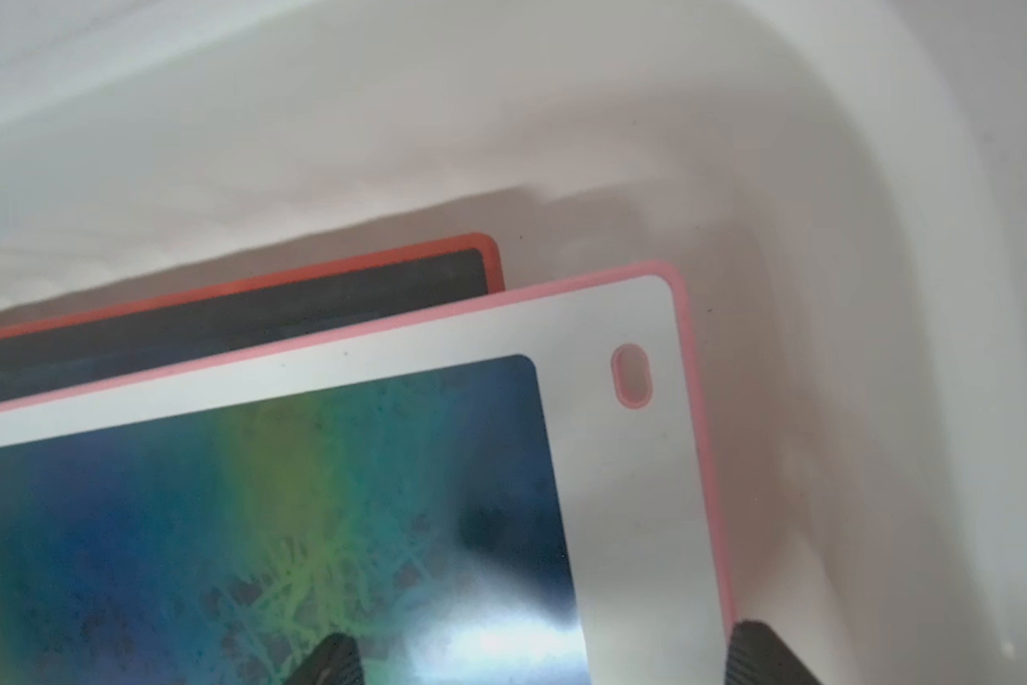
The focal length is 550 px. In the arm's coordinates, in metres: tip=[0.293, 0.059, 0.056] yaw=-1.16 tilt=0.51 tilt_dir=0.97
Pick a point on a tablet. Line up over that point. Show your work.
Tablet: at (434, 482)
Spot straight below the gripper: (513, 594)
Offset right in the picture: about -0.017 m
Offset up in the picture: about 0.021 m
Picture right, in the arm's axes = (cos(yaw), sin(yaw)) = (cos(-1.16), sin(-1.16)) = (0.399, -0.917)
Picture up, in the arm's axes = (-sin(yaw), cos(yaw)) = (0.917, 0.399)
Move = offset right * picture right + offset up * picture up = -0.017 * (0.399, -0.917) + 0.021 * (0.917, 0.399) = (0.012, 0.024) m
New position = tip + move = (0.293, 0.059) + (0.012, 0.024) = (0.305, 0.083) m
Distance to move = sqrt(0.012^2 + 0.024^2) = 0.027 m
Lined up before the move (within 0.02 m)? 0.027 >= 0.02, so no
